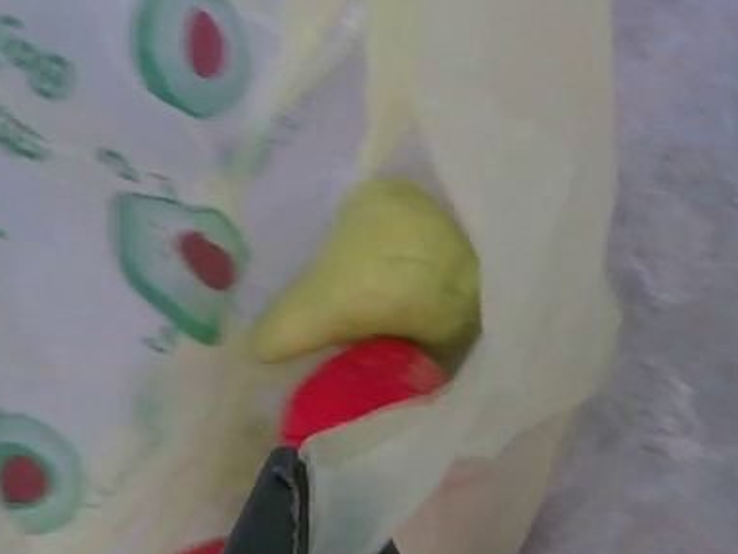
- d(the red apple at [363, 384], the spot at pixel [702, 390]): 0.107 m.
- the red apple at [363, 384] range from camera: 0.259 m.
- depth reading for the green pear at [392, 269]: 0.269 m.
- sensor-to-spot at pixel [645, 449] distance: 0.252 m.
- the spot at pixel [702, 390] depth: 0.248 m.
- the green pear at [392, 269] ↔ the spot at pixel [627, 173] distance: 0.100 m.
